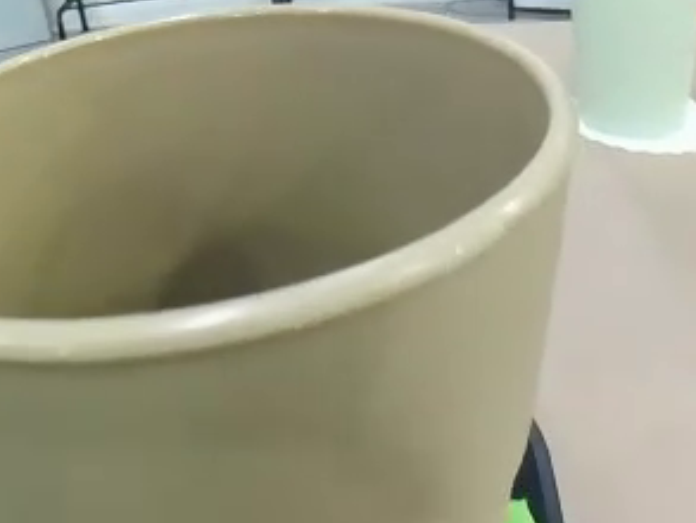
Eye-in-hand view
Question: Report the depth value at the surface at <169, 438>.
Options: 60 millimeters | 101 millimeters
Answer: 60 millimeters

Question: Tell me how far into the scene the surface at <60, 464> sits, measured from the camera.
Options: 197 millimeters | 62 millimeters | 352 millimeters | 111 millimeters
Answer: 62 millimeters

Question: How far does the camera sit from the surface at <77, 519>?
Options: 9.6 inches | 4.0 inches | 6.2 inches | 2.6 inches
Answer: 2.6 inches

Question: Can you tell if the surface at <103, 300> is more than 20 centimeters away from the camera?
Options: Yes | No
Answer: No

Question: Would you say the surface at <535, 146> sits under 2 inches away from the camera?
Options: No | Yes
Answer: No

